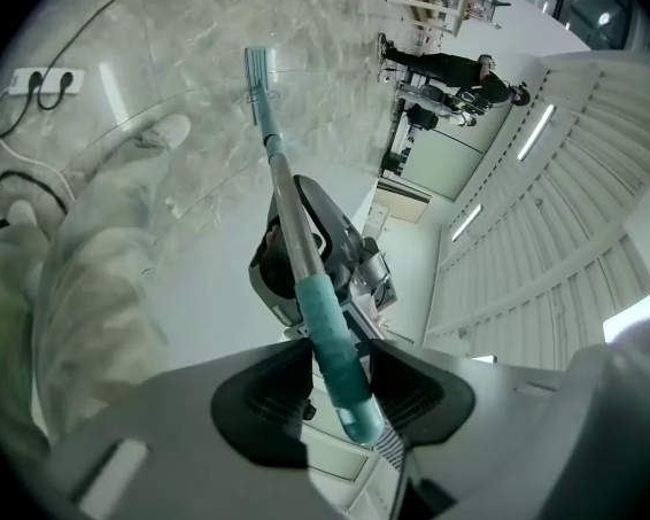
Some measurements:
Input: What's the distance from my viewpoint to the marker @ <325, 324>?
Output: marker not visible
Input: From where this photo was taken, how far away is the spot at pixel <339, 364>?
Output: about 8.5 centimeters
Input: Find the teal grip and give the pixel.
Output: <332, 349>
